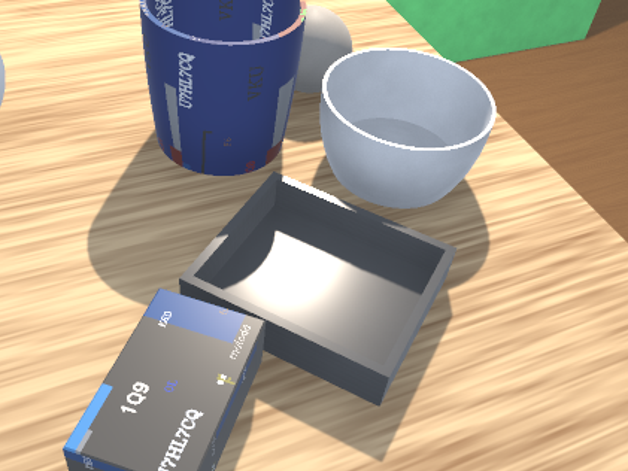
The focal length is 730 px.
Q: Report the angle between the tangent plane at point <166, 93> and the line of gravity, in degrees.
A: 4 degrees
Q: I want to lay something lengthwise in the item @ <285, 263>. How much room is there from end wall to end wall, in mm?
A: 101 millimeters
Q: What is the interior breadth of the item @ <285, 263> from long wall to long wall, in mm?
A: 85 millimeters
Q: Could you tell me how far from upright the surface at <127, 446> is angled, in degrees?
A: 90 degrees
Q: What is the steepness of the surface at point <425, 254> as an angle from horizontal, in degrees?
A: 90 degrees
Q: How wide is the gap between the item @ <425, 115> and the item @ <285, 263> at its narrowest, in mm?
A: 24 millimeters
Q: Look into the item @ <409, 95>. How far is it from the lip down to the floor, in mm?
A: 46 millimeters
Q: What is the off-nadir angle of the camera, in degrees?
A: 45 degrees
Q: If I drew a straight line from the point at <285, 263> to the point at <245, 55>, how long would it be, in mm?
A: 110 millimeters
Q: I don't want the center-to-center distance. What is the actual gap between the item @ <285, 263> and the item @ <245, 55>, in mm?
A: 27 millimeters
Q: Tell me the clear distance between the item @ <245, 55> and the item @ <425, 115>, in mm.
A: 16 millimeters
